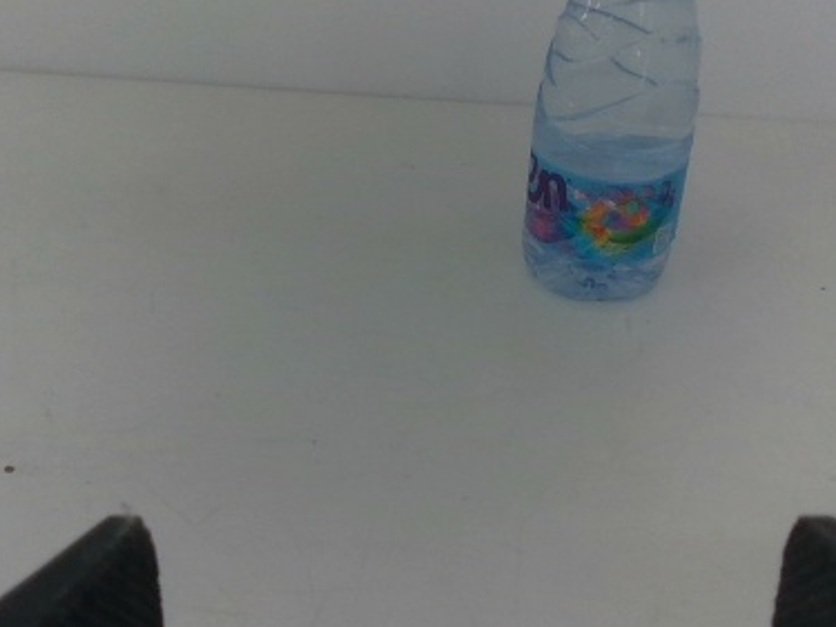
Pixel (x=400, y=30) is 3.6cm above the table.
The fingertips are 15.7cm off the table.
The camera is 25.2cm above the table.
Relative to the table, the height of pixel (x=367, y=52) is 2.1cm.
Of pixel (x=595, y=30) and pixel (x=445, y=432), pixel (x=595, y=30) is higher.
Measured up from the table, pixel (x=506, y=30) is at 4.1cm.
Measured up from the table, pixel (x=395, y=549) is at 0.0cm.
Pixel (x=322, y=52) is 1.9cm above the table.
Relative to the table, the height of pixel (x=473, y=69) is 1.5cm.
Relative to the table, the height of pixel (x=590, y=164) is 6.9cm.
